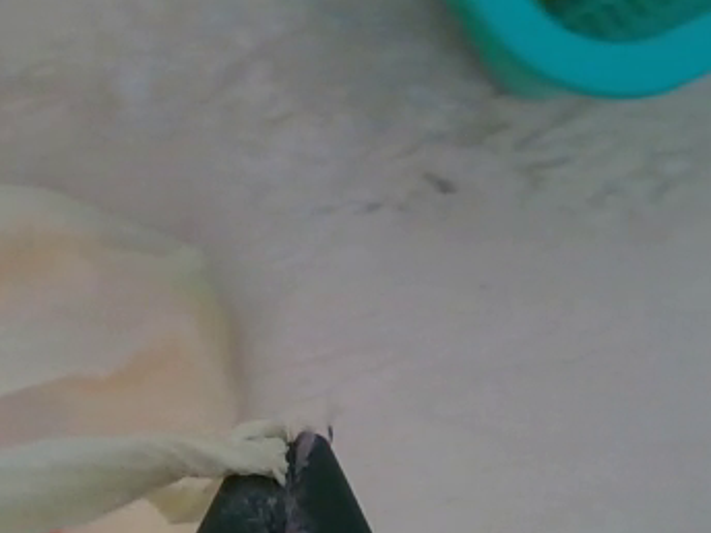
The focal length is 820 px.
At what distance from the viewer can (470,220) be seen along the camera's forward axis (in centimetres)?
29.2

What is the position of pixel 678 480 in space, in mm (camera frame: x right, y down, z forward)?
(103, 68, 277)

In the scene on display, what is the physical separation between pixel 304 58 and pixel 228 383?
0.124 m

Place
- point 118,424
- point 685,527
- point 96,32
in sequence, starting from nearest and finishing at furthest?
1. point 118,424
2. point 685,527
3. point 96,32

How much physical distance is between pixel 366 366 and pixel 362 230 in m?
0.048

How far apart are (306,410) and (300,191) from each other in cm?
7.7

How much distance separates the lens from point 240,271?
0.286 meters

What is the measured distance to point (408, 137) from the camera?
0.978 ft

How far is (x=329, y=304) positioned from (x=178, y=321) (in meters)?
0.053

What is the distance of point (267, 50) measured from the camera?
30.3cm

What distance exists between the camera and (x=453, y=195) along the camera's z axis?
0.965 feet

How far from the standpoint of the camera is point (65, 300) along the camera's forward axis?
0.838ft

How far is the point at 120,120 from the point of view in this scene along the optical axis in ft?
0.970

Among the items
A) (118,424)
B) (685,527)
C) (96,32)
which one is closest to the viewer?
(118,424)

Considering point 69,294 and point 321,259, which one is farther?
point 321,259

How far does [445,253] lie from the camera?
0.290 meters

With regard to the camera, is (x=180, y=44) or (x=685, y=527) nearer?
(x=685, y=527)

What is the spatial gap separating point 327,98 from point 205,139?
4.8cm

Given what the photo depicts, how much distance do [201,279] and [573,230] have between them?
131mm

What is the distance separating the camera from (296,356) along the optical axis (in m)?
0.281

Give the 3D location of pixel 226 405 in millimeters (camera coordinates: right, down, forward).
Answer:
(-43, 46, 268)

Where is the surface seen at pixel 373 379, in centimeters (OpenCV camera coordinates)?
(0.5, 3.8, 28.0)
